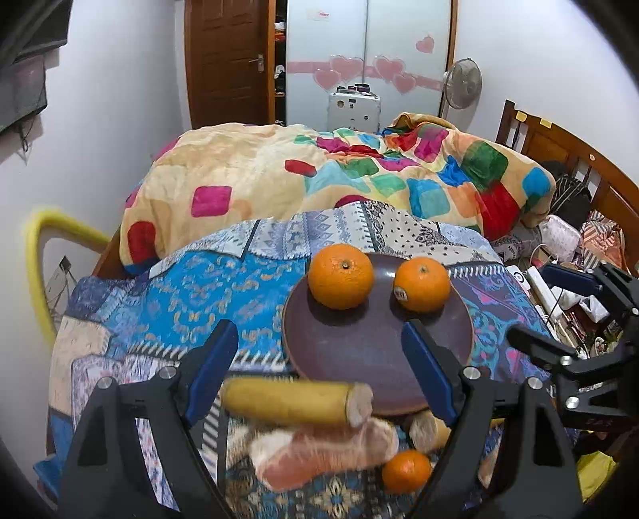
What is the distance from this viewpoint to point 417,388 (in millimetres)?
180

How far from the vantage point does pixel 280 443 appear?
0.464ft

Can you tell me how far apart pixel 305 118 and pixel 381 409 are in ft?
6.61

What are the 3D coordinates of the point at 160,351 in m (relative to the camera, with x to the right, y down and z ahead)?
(-0.171, 0.101, 0.207)

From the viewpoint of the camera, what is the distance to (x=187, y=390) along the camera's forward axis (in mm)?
62

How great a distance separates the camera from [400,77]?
153.8cm

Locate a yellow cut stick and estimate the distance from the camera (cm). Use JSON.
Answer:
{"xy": [295, 401], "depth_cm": 14.1}

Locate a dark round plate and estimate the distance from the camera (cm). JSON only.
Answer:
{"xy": [359, 351], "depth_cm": 21.8}

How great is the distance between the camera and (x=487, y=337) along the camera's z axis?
22.5cm

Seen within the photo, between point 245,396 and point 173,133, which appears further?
point 173,133

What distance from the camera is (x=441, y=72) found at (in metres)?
1.48

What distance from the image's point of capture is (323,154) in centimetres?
72.2

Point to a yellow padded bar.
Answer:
(36, 255)

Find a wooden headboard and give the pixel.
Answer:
(559, 144)

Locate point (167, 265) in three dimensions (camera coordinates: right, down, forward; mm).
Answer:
(-308, 16, 425)

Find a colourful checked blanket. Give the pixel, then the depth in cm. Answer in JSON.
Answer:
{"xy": [359, 175], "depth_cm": 60.5}

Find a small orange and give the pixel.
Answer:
[405,470]

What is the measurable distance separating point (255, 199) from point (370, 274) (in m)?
0.33

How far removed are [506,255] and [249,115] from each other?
2464 mm

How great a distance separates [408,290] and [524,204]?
542mm

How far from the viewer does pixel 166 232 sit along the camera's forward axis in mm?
493

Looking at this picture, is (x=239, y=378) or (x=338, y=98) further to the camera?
(x=338, y=98)

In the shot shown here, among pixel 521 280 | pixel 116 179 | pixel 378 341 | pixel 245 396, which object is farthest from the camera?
pixel 116 179
